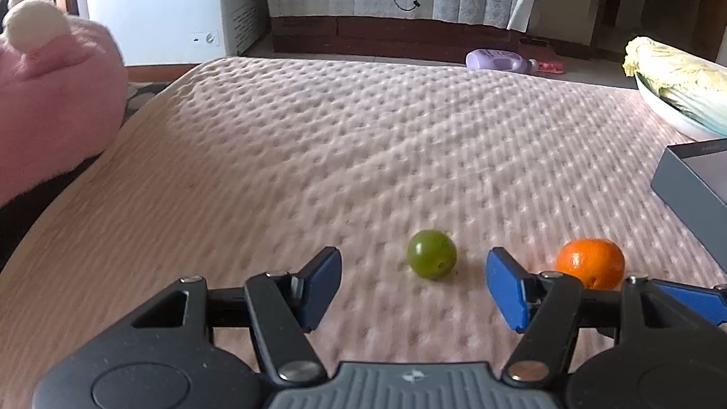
Question: Suppose a robot must pull the orange @ (596, 262), not push it, so it lines up with the image centre. Which side of the orange @ (596, 262) should the gripper hold, left or right?
Answer: left

Question: After a horizontal flip (left swapped with right), which half of the image would the orange @ (596, 262) be in, right or left?
Answer: left

